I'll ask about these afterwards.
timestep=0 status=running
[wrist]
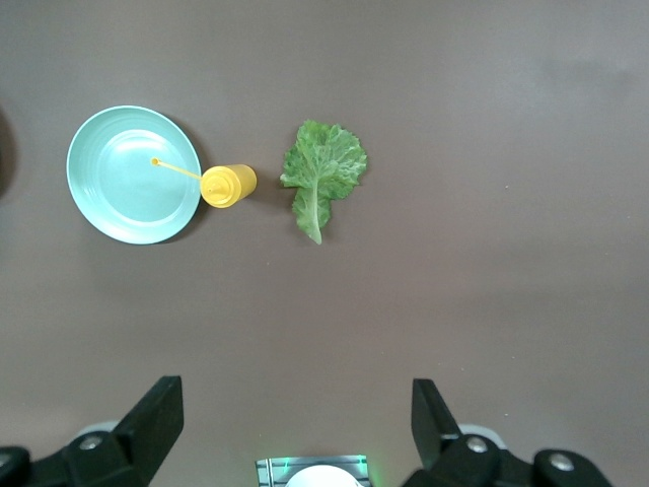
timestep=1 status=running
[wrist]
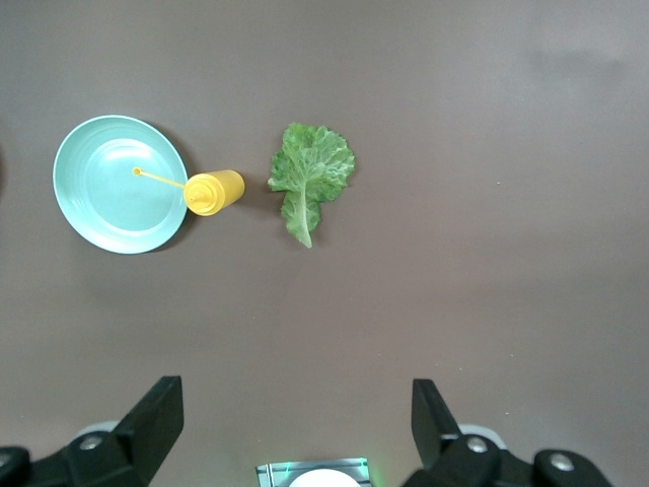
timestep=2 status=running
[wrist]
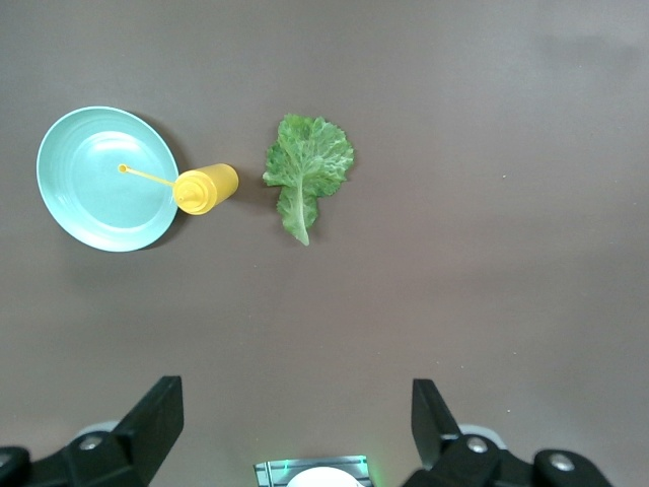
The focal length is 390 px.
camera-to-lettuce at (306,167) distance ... 0.533 metres.
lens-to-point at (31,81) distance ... 0.529 metres.
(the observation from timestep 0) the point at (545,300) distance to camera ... 0.625 metres.
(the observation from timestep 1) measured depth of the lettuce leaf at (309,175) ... 0.559 metres.
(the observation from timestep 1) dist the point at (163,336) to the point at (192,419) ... 0.160 metres.
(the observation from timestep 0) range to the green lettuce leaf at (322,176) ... 0.567 metres.
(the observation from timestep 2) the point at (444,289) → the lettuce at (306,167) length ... 0.276 metres.
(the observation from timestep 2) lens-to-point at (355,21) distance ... 0.503 metres.
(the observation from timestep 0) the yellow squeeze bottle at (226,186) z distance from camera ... 0.443 metres.
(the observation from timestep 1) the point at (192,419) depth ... 0.677 metres.
